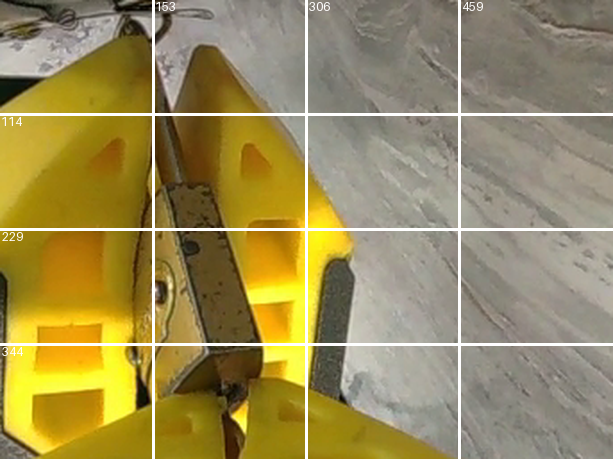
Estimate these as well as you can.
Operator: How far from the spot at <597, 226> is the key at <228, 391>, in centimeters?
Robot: 6.8 cm.
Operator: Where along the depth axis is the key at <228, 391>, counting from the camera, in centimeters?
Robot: 8.6 cm.
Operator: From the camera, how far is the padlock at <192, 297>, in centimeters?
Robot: 8.3 cm.
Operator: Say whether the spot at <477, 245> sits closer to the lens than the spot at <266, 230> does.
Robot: No.
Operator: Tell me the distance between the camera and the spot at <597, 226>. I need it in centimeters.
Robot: 11.8 cm.
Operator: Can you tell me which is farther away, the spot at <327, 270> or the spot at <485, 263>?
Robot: The spot at <485, 263>.
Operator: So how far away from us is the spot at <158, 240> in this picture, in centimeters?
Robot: 9.3 cm.
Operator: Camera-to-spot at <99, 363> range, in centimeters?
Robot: 10.2 cm.
